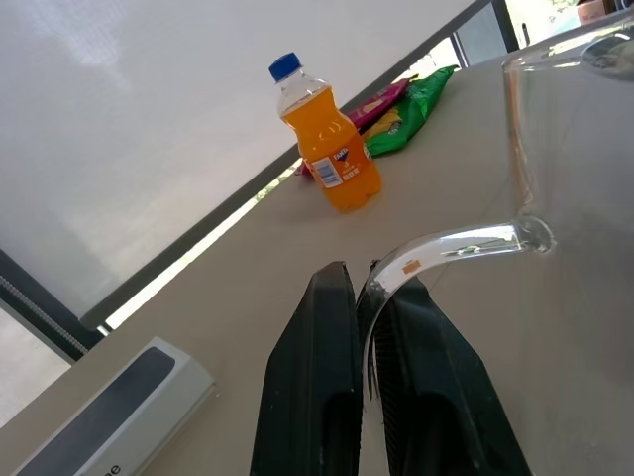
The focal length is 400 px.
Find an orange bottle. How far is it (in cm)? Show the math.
Pixel: (333, 151)
Opposite edges: (280, 59), (364, 203)
Apparent size = sqrt((364 - 280)**2 + (203 - 59)**2) = 167 px
Physical size ~ 15.7 cm
Depth = focal length * physical size / apparent size = 400 * 15.7 / 167 = 37.6 cm
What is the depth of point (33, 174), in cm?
57.8
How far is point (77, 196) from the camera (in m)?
0.608
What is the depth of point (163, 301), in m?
0.481
